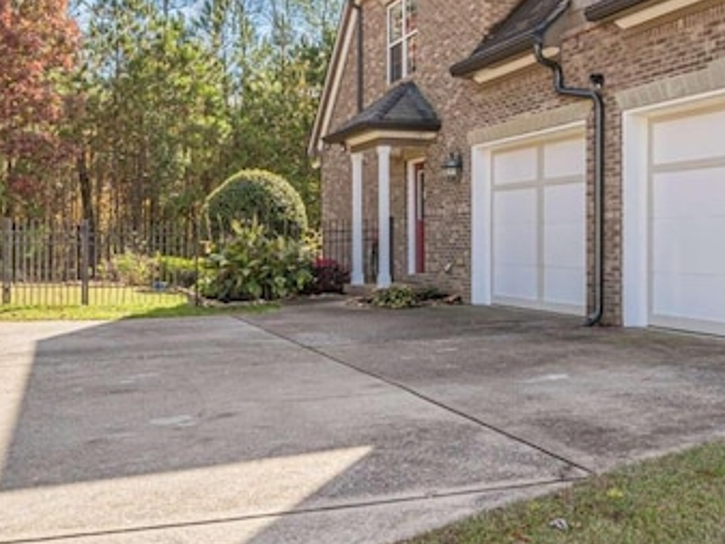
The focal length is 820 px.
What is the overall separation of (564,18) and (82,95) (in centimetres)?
1592

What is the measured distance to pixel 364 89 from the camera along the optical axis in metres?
17.0

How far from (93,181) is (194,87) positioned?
556cm

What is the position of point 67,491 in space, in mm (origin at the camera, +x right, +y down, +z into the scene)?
(-1436, 1066, 4058)

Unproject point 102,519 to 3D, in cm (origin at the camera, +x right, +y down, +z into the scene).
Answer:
(-114, 109, 367)

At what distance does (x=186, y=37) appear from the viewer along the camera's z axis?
2471cm

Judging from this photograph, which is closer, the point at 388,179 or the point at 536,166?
the point at 536,166

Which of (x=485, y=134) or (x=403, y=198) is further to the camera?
(x=403, y=198)

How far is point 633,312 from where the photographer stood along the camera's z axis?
9.53 metres

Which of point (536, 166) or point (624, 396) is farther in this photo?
point (536, 166)

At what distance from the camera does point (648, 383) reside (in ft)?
20.7

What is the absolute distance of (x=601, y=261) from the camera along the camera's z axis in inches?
390

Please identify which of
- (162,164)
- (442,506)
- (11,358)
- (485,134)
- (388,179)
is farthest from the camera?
(162,164)

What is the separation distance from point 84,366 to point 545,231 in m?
6.45

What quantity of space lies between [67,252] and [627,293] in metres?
11.0

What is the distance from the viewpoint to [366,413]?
18.2ft

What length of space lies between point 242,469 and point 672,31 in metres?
6.87

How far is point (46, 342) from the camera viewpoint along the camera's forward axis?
9.34 m

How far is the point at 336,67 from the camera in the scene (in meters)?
18.5

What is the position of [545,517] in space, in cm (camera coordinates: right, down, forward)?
(77, 104, 352)

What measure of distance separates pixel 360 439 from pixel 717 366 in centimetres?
363

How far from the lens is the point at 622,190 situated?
9.50 meters

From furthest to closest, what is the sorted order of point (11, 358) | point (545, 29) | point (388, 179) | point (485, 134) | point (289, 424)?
point (388, 179) → point (485, 134) → point (545, 29) → point (11, 358) → point (289, 424)
